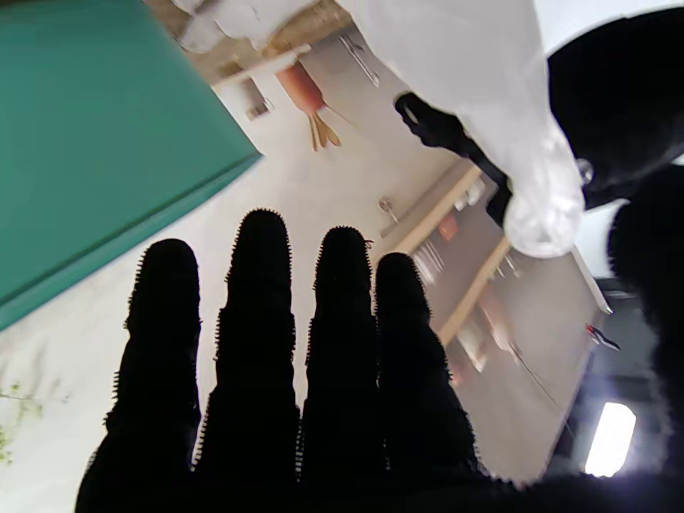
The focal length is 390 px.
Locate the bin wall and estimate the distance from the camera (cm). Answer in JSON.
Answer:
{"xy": [40, 142], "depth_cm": 21.2}

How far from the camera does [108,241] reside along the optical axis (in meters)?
0.218

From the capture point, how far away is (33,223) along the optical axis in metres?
0.202

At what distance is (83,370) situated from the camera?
52.7 centimetres

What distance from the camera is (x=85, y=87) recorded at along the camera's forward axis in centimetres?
23.1

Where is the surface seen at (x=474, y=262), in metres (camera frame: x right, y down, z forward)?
(0.307, 0.014, 0.904)

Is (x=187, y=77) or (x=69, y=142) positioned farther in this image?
(x=187, y=77)

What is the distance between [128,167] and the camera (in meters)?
0.234

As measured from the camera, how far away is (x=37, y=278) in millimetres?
198

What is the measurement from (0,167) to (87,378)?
0.426 metres

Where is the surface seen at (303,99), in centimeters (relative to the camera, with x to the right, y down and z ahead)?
(-7.4, -30.6, 75.6)

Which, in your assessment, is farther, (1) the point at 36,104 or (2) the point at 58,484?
(2) the point at 58,484

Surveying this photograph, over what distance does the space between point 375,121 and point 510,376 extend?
0.680m

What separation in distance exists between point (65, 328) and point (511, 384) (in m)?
0.911

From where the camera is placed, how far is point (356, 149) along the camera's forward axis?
0.789m

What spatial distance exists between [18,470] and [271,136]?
23.83 inches

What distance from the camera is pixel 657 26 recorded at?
18.4 cm

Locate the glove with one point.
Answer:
[504,107]
